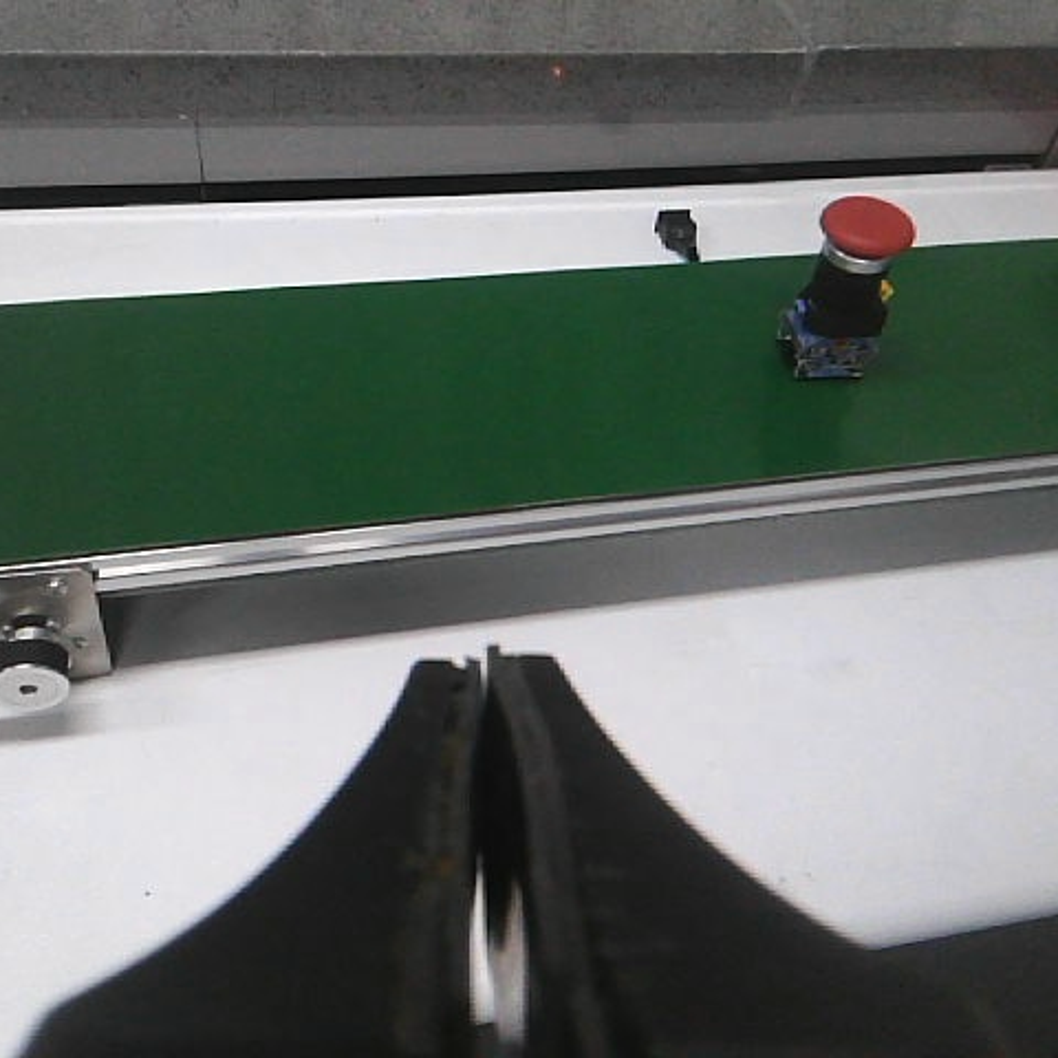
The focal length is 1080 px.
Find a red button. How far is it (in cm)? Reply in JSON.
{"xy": [869, 230], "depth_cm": 43.4}
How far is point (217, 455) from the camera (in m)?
0.425
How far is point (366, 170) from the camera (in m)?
0.669
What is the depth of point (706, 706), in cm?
44.3
